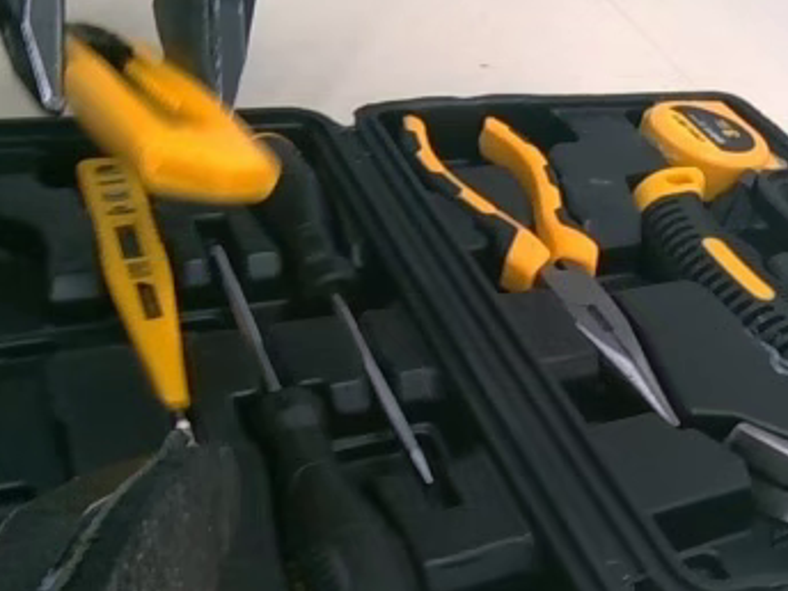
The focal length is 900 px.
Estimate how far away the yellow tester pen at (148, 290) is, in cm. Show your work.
Actual span ~ 1.5 cm
Edge pixels: (115, 302), (171, 283)
Apparent span = sqrt((171 - 115)**2 + (302 - 283)**2) = 59 px
Distance from the camera = focal length * actual span / apparent span = 900 * 1.5 / 59 = 22.9 cm
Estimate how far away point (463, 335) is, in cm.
24.7
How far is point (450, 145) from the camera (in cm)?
33.7
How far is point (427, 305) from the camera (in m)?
0.254
